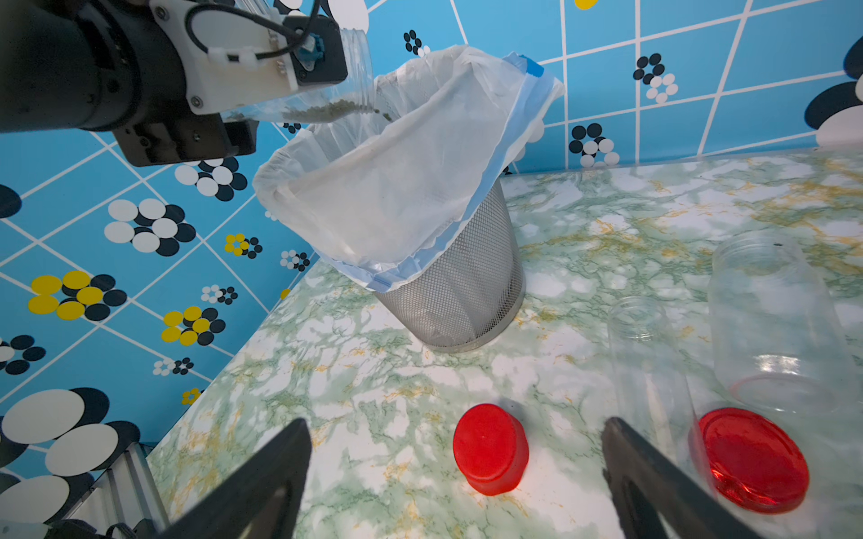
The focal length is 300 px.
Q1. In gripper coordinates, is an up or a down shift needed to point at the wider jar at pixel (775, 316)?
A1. down

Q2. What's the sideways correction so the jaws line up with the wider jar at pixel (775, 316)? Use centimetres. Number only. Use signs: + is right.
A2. 30.8

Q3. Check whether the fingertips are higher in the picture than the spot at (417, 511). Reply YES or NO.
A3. YES

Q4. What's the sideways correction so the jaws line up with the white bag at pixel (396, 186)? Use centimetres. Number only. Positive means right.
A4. -3.9

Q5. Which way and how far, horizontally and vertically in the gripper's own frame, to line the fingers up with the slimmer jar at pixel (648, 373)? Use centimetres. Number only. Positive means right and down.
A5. [19.5, 13.6]

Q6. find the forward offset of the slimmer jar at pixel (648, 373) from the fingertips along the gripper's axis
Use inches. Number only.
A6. 6.3

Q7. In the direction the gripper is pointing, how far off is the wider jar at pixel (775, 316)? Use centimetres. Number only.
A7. 17.4

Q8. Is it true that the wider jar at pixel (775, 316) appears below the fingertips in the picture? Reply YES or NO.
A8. NO

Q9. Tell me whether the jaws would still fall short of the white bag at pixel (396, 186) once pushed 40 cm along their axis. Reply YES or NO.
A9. NO

